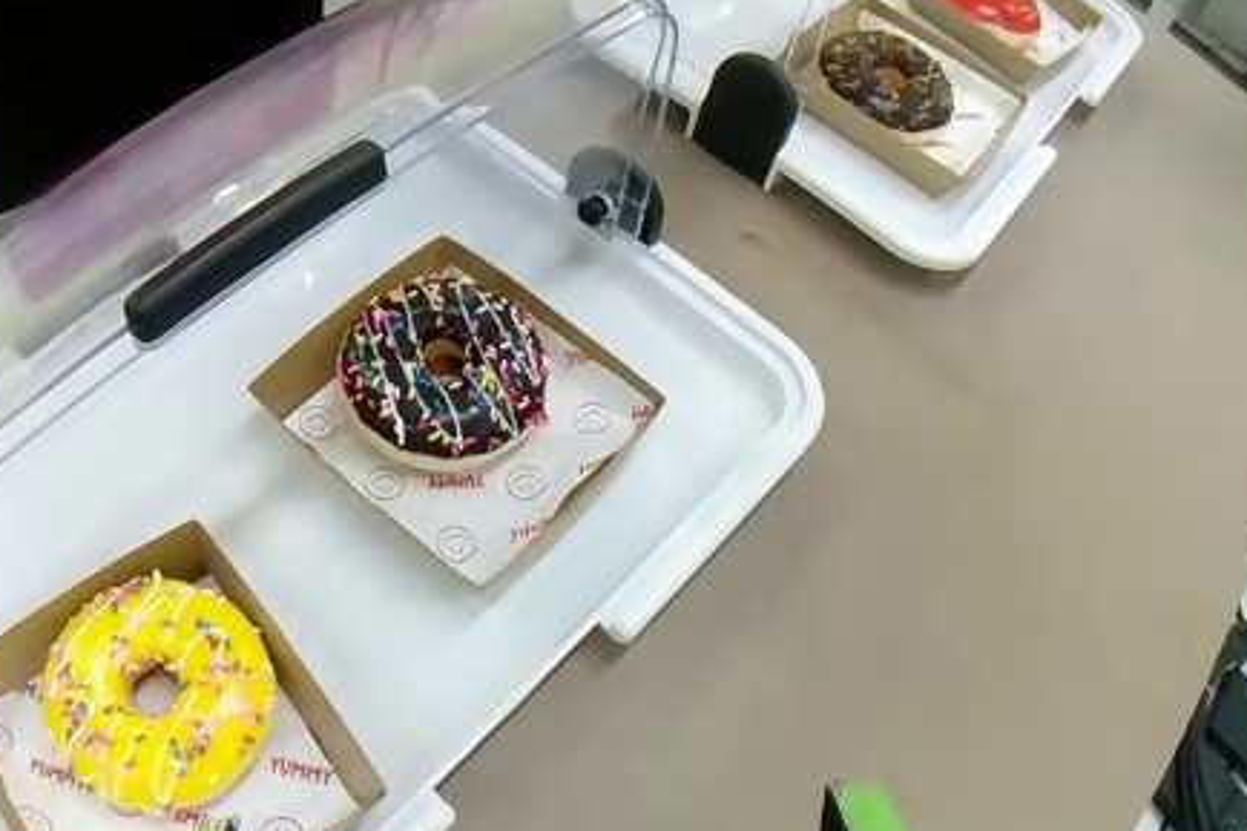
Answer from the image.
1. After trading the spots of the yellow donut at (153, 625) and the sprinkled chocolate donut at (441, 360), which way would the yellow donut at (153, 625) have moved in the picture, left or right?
right
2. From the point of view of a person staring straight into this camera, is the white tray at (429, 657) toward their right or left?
right
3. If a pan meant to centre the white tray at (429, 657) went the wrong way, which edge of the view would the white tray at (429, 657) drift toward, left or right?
left
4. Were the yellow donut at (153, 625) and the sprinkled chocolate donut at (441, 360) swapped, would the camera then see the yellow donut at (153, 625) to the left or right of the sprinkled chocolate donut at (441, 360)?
right
